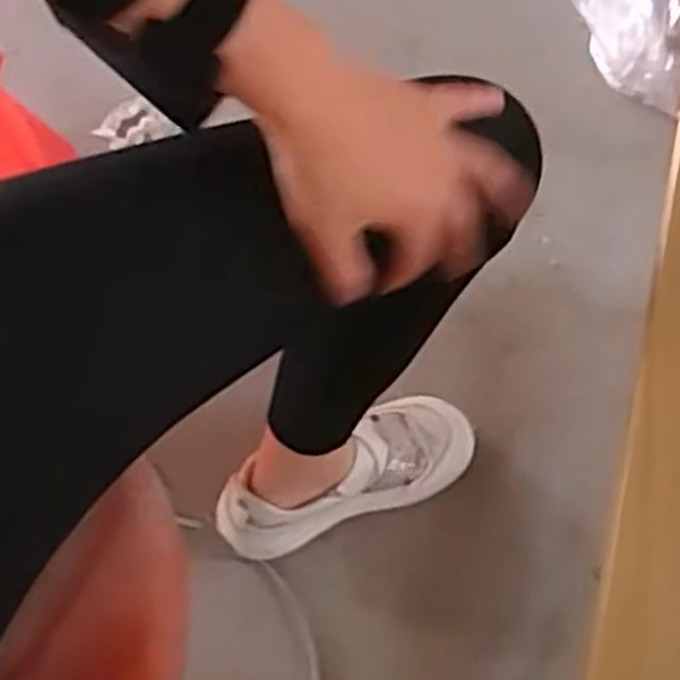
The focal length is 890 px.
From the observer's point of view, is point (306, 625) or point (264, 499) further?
point (306, 625)

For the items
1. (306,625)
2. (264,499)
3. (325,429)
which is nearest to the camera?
(325,429)

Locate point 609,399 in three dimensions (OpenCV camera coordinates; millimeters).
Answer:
(310, 69, 992)

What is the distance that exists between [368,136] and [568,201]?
755mm

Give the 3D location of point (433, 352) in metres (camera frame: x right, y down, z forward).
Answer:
(0.113, 0.013, 1.042)

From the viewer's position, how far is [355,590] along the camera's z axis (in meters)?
0.952

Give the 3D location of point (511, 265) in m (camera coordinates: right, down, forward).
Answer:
(0.216, -0.092, 1.088)

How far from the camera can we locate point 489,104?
0.502 m

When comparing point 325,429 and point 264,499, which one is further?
point 264,499

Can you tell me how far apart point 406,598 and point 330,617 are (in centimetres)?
7.7

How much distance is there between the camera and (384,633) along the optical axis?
0.938 meters

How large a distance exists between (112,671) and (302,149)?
0.262 m

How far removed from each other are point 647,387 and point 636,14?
0.744m

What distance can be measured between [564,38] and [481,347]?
0.501m

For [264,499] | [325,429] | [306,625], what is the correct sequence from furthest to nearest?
[306,625] → [264,499] → [325,429]

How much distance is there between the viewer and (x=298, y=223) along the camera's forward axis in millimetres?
450

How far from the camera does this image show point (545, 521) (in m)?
0.942

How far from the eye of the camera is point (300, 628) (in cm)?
93.7

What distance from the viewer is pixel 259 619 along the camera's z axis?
0.935 m

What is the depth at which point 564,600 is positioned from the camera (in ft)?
2.961

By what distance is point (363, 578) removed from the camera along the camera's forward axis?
95.3 cm

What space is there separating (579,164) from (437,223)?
73.6cm
